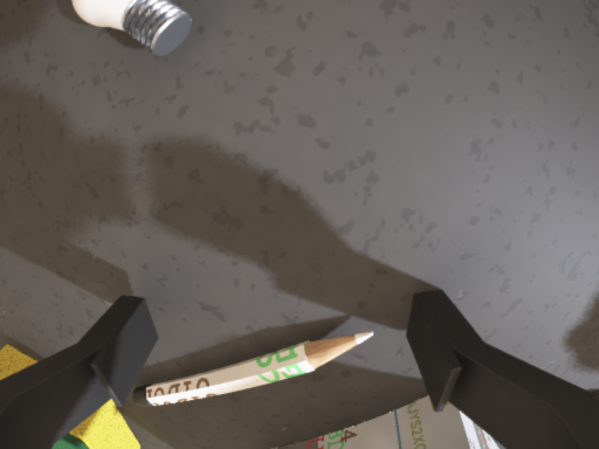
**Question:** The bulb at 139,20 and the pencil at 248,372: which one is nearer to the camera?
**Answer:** the bulb

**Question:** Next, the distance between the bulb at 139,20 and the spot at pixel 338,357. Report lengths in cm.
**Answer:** 11.0 cm

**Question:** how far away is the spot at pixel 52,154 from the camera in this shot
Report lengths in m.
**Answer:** 0.078 m

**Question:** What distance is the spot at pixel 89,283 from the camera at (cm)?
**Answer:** 9.6 cm

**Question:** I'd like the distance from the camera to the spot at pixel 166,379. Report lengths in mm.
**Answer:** 113 mm

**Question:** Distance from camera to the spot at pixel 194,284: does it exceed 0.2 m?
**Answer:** no

